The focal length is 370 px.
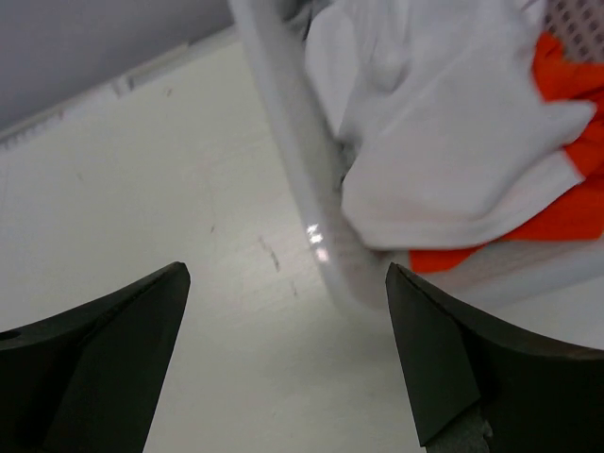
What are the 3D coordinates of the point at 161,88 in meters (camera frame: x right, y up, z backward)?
(-0.148, 0.151, -0.386)

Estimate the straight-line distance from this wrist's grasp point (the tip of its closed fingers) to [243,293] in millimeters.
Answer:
211

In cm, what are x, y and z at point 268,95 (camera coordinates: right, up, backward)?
(-2.3, 9.3, -25.1)

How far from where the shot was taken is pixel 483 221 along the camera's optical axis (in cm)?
22.7

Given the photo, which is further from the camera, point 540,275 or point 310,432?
point 310,432

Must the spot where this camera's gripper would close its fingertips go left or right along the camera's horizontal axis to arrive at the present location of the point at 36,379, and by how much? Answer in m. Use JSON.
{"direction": "left", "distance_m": 0.041}

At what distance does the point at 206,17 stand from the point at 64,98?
0.184 m

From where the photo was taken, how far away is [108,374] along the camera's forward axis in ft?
0.291

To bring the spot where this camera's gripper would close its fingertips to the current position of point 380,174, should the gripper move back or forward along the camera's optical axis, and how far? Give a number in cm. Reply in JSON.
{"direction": "forward", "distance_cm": 9.8}

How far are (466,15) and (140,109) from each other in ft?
1.042

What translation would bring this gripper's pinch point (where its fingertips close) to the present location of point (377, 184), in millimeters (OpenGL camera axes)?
(57, 49, -99)

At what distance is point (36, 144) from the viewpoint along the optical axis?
0.405 metres

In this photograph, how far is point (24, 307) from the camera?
387mm

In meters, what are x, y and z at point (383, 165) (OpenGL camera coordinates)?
(0.054, 0.044, -0.245)

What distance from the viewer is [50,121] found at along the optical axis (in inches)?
15.97

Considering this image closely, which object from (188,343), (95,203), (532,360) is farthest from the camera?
(95,203)

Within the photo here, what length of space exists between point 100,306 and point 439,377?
0.295ft

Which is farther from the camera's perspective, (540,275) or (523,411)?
(540,275)

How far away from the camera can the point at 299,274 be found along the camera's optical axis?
34.3 centimetres

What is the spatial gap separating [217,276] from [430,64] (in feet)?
0.830

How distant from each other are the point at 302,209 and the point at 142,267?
21.3cm

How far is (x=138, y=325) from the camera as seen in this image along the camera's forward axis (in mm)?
104

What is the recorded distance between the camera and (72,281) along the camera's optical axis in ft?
1.248

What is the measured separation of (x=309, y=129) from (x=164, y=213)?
0.184 meters

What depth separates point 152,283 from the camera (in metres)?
0.116

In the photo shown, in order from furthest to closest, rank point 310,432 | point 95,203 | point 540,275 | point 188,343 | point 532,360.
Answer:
point 95,203, point 188,343, point 310,432, point 540,275, point 532,360
